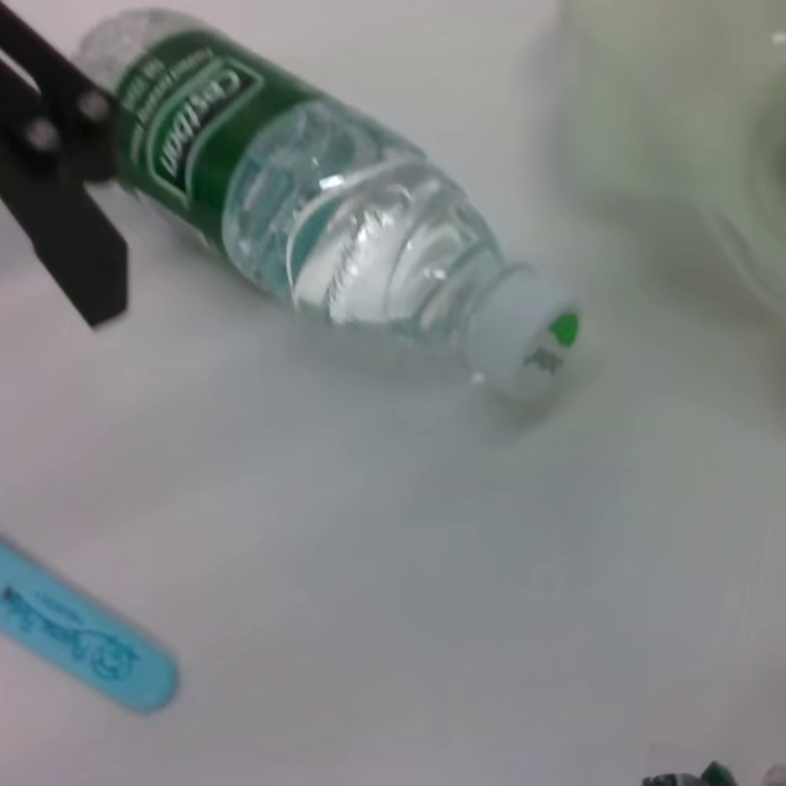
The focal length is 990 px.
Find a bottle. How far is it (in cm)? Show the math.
Pixel: (321, 203)
Edges: (270, 292), (371, 119)
Apparent span = √((371 − 270)² + (292 − 119)²) = 200 px
Real span ≈ 5.7 cm
Depth = focal length × real span / apparent span = 990 × 5.7 / 200 = 28.2 cm
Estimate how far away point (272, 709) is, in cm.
24.6
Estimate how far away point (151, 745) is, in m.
0.242
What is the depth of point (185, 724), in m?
0.245
